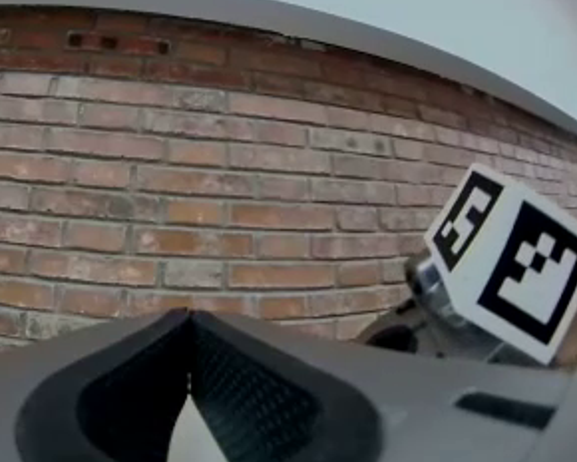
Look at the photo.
Q: Range to point (207, 16)? Roughly is fine.
A: 0.51 m
Q: Range to point (327, 152)? Roughly is fine.
A: 0.69 m
Q: Range to point (60, 74)? Roughly is fine.
A: 0.42 m
Q: Range to point (108, 144)? Roughly is fine.
A: 0.48 m
Q: Range to point (94, 162)? Roughly is fine.
A: 0.47 m
